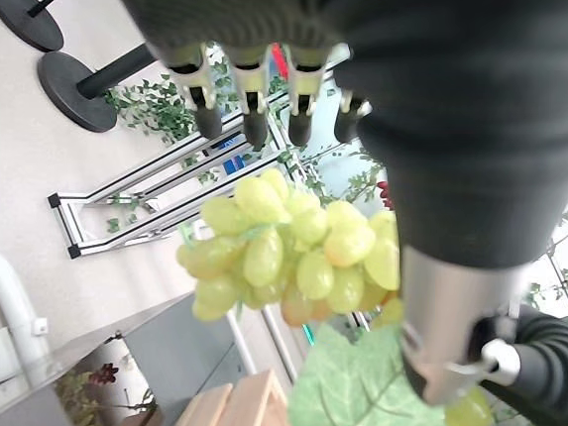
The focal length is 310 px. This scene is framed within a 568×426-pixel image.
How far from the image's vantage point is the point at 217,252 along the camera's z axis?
6.58 inches

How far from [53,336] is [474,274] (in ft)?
3.19

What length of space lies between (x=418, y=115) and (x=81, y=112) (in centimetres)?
142.4

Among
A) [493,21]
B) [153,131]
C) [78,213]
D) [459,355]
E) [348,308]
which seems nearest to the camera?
[493,21]

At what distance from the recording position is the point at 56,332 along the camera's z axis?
2.561 feet

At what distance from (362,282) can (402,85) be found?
0.12 meters

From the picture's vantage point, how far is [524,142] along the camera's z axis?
5.1 centimetres

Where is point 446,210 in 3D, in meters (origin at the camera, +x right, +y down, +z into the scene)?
(0.033, 0.000, 0.061)

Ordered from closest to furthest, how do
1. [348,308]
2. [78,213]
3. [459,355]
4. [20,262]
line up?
[459,355] < [348,308] < [20,262] < [78,213]

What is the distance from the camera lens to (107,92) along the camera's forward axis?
4.547ft

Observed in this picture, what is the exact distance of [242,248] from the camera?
6.50 inches

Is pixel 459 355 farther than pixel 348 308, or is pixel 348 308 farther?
pixel 348 308

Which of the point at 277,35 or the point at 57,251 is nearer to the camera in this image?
the point at 277,35

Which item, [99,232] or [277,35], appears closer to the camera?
[277,35]

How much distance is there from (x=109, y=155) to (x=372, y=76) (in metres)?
1.40

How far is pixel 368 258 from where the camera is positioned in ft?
0.52

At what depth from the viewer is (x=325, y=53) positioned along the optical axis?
0.12 m

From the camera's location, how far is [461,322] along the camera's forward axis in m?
0.07

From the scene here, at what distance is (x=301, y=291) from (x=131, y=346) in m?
0.38

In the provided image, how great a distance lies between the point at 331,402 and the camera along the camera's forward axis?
16.7cm

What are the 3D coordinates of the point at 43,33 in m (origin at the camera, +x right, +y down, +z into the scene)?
(-0.857, -0.639, 1.159)

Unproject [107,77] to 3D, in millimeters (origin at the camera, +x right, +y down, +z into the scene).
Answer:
(-660, -505, 1216)

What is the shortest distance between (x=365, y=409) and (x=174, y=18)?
18.6 cm
